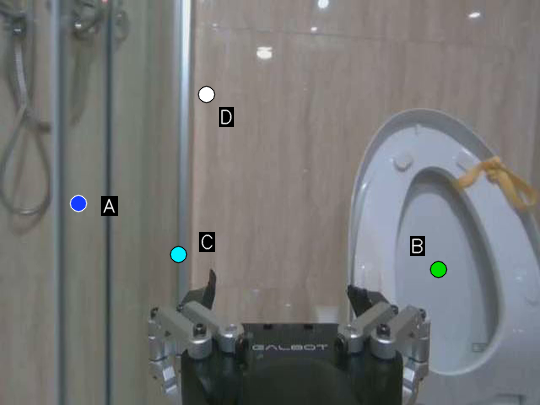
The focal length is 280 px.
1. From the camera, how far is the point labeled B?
Approximately 569 mm
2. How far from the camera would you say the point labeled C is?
Approximately 739 mm
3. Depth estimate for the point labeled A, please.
Approximately 764 mm
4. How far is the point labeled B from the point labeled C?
Approximately 626 mm
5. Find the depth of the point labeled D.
Approximately 791 mm
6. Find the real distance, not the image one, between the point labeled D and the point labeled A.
Approximately 424 mm
